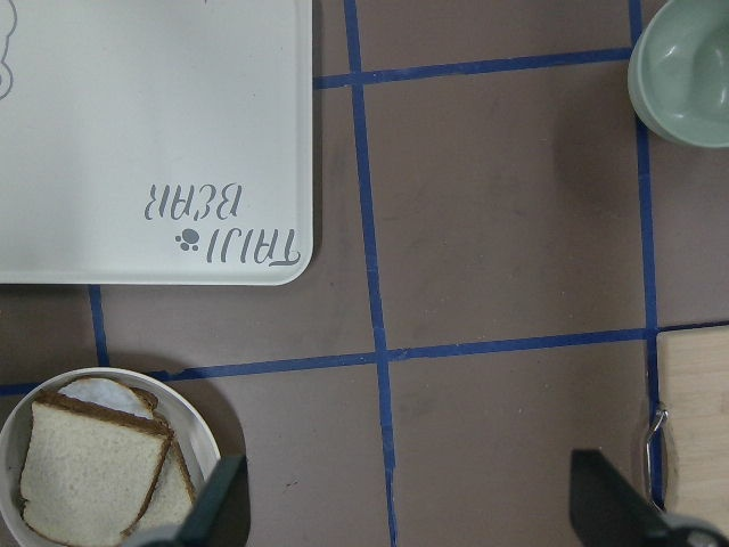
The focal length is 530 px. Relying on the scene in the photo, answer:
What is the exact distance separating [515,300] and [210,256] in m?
0.267

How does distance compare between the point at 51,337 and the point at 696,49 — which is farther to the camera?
the point at 51,337

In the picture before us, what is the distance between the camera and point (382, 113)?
0.447m

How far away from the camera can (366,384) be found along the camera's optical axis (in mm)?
469

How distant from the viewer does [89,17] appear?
17.35 inches

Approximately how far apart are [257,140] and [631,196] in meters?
0.321

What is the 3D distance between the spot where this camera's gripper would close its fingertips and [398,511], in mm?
356

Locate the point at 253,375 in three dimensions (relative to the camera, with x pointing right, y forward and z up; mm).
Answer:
(-101, 470, -90)

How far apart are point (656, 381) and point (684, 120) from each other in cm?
22.2

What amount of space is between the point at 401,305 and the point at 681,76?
0.296 metres

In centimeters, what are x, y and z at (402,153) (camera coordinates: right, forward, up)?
(3.0, 45.0, 10.2)

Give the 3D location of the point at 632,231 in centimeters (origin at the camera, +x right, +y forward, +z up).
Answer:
(22.8, 45.4, 3.6)

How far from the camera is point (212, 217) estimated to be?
1.495ft

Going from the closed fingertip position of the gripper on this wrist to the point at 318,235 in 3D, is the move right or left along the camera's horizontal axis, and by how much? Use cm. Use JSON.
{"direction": "left", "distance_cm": 5.4}

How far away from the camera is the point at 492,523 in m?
0.479

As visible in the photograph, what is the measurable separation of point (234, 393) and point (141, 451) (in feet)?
0.282

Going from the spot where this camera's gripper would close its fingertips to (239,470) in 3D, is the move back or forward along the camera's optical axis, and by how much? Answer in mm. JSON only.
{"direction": "back", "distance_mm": 23}

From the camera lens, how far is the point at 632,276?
1.500ft

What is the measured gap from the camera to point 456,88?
1.460ft

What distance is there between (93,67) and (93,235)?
0.141m

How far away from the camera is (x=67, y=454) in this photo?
1.419 feet

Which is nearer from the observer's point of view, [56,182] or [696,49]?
[696,49]

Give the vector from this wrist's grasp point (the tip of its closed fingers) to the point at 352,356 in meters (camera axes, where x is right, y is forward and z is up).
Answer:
(-0.024, 0.306, -0.015)

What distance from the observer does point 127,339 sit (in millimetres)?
468
